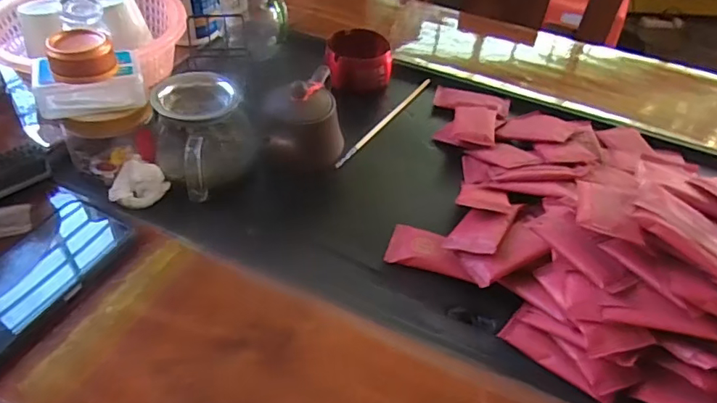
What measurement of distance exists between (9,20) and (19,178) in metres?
0.199

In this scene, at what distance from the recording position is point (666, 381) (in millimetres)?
378

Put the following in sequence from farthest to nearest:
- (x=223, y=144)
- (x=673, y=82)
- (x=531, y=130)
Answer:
(x=673, y=82) > (x=531, y=130) > (x=223, y=144)

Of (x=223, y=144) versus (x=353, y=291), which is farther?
(x=223, y=144)

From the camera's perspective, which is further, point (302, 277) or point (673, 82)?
point (673, 82)

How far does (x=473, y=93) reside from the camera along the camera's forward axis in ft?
2.150

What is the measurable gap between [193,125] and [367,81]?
0.246 meters

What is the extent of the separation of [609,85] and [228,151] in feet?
1.662

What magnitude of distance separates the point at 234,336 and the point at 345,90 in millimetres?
360

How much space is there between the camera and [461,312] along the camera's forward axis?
1.475 feet

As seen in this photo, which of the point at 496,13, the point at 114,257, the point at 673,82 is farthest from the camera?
the point at 496,13

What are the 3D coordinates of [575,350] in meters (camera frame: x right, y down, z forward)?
(0.166, 0.114, 0.399)

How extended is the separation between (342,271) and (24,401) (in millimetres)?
255

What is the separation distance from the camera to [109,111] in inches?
19.05

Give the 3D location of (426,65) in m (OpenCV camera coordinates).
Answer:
(0.092, -0.184, 0.707)

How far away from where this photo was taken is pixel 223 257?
45.9 centimetres

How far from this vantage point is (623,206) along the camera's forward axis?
1.294ft

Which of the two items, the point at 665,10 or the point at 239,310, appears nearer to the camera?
the point at 239,310

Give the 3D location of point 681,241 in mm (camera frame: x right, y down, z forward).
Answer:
(230, 29, 370)

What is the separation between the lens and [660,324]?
368 mm

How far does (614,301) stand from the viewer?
0.385 m

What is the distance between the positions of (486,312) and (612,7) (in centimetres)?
74.9

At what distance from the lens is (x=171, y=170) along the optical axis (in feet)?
1.652
